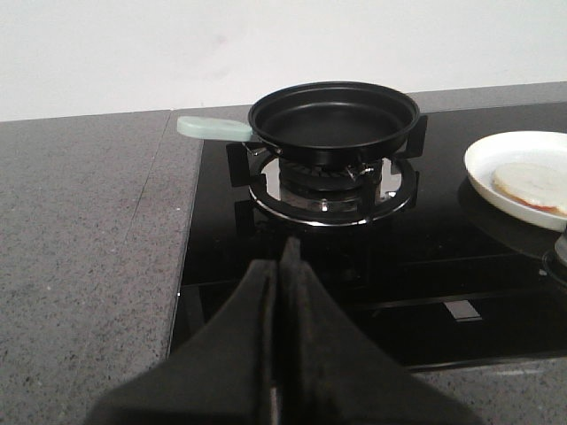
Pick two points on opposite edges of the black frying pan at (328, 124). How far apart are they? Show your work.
Actual size ≈ 20.3 cm
Opposite edges: (177, 125), (415, 125)
Size in the image = 415 − 177 = 238 px
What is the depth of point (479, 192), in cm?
42.3
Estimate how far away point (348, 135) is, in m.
0.445
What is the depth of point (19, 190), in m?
0.498
